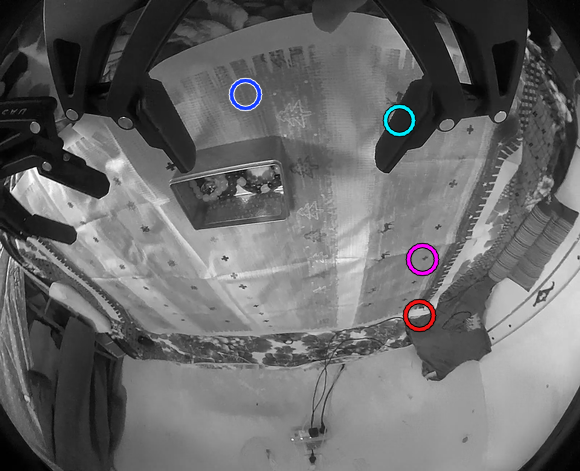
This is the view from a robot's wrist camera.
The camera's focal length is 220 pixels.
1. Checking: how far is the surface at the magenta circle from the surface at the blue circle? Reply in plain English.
The distance is about 52 centimetres.
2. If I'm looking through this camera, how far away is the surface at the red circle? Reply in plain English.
About 72 centimetres.
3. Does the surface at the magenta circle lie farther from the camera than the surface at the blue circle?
yes
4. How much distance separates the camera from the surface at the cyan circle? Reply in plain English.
About 8 centimetres from the camera.
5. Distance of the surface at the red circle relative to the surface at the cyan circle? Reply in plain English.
Best guess: 89 centimetres.
